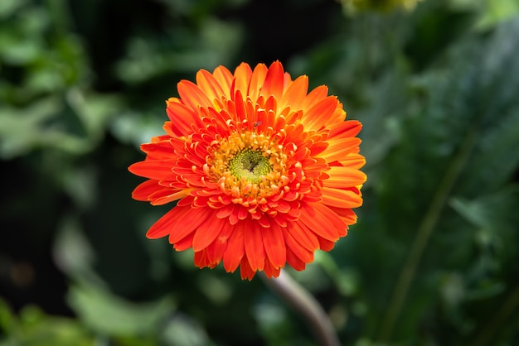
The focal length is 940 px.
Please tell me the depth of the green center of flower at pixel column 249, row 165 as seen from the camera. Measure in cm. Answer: around 40.9 cm
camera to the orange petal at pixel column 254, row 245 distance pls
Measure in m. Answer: around 0.377 m
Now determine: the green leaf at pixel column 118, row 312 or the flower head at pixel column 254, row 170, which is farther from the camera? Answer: the green leaf
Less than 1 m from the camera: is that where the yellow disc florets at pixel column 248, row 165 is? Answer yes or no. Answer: yes
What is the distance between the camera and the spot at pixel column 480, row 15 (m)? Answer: around 0.640 m
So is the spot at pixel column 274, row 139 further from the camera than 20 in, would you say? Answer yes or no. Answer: no
